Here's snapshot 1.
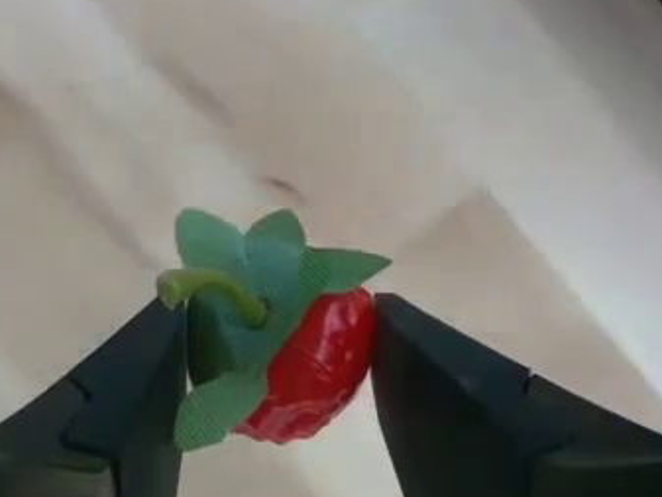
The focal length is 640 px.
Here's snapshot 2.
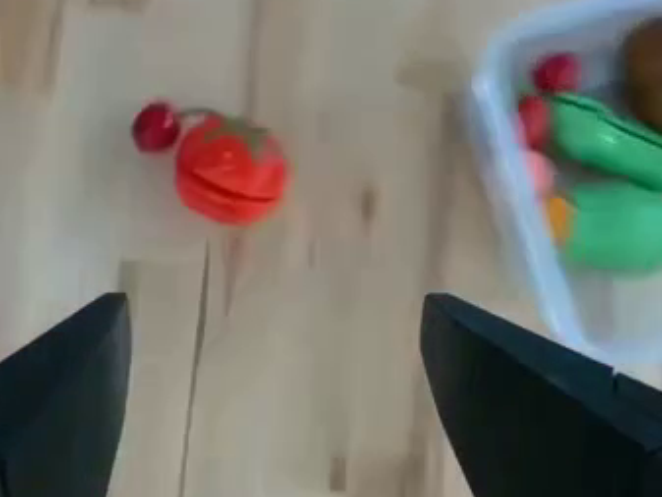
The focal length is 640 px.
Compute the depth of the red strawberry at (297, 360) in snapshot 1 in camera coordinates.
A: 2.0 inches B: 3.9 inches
B: 3.9 inches
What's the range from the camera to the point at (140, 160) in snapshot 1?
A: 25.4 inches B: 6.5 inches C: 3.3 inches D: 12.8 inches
B: 6.5 inches
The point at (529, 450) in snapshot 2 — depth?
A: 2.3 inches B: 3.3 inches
B: 3.3 inches
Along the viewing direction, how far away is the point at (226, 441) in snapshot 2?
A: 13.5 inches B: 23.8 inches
A: 13.5 inches
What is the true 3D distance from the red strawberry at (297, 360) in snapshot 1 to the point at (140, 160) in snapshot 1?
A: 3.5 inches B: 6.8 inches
A: 3.5 inches
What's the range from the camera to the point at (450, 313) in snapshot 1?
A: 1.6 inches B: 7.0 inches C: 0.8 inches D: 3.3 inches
B: 7.0 inches
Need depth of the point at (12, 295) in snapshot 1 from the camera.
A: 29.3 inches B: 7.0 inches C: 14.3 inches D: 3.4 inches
B: 7.0 inches
